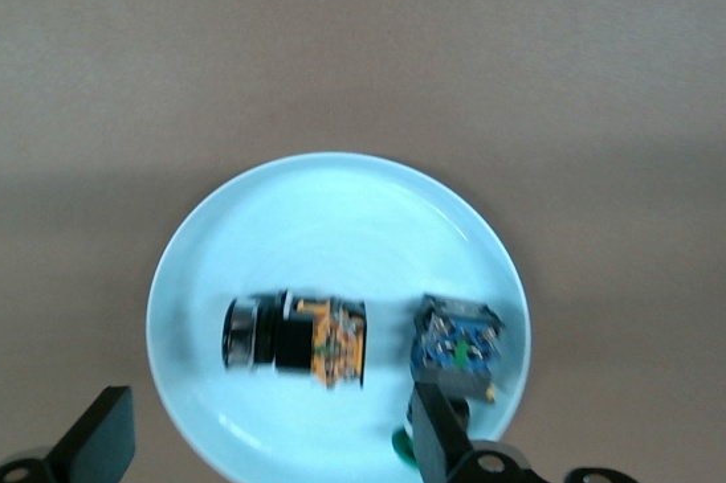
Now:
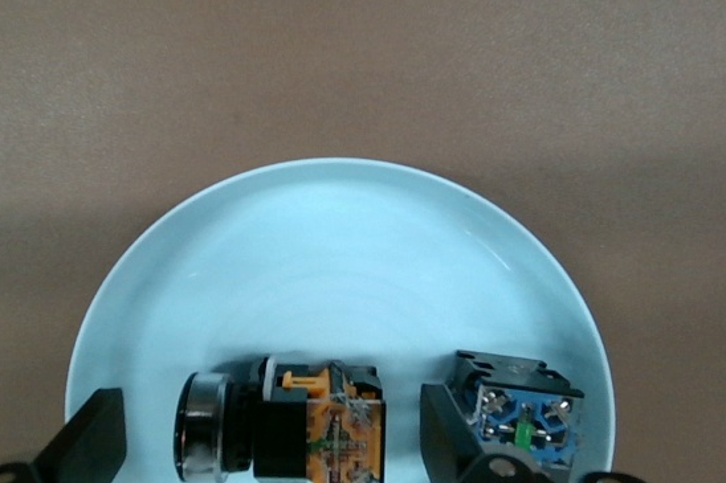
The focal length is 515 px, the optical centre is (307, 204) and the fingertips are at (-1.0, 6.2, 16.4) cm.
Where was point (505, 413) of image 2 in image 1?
[449, 334]
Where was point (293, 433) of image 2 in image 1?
[303, 341]
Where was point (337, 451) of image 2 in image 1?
[332, 354]
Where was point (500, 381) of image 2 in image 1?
[448, 313]
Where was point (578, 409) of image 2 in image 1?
[502, 335]
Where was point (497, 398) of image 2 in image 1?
[444, 324]
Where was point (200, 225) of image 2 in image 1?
[242, 196]
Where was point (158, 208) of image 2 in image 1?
[212, 182]
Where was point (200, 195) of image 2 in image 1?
[243, 176]
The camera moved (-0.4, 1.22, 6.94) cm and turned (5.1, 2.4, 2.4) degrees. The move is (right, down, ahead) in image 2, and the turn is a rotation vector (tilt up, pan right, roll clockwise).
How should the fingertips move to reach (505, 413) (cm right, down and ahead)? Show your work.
In image 1: (449, 334)
Lens distortion: small
Without the rotation = (449, 334) rotated by (-5.1, -2.4, -2.4) degrees = (436, 376)
Parallax in x = 436 - 505 = -69 px
Pixels from centre = 436 - 307 = 129 px
Depth = (focal length × move right - pixels from centre × move ahead) / parallax = (515 × (-0.4) - 129 × 6.94) / (-69) = (-206 - 895.26) / (-69) = -1101.26 / (-69) = 16.0 cm
Right of the camera = (x - centre x) × depth / focal length = (505 - 307) × 16.0 / 515 = 6.2 cm
Down from the camera = (y - centre y) × depth / focal length = (413 - 204) × 16.0 / 515 = 6.5 cm
Offset = (right, down, depth) - fingertips = (6.2, 6.5, 16.0) - (-1.0, 6.2, 16.4) = (7.2, 0.3, -0.4) cm
Is that point where the fingertips would close? no
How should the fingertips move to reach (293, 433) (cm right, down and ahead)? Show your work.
In image 1: (303, 341)
Lens distortion: small
Without the rotation = (303, 341) rotated by (-5.1, -2.4, -2.4) degrees = (288, 392)
Parallax in y = 392 - 433 = -41 px
Pixels from centre = 392 - 204 = 188 px
Depth = (focal length × move down - pixels from centre × move ahead) / parallax = (515 × 1.22 - 188 × 6.94) / (-41) = (628.3 - 1304.72) / (-41) = -676.42 / (-41) = 16.5 cm
Right of the camera = (x - centre x) × depth / focal length = (293 - 307) × 16.5 / 515 = -0.4 cm
Down from the camera = (y - centre y) × depth / focal length = (433 - 204) × 16.5 / 515 = 7.3 cm
Offset = (right, down, depth) - fingertips = (-0.4, 7.3, 16.5) - (-1.0, 6.2, 16.4) = (0.6, 1.1, 0.1) cm
Is that point where the fingertips would close? maybe
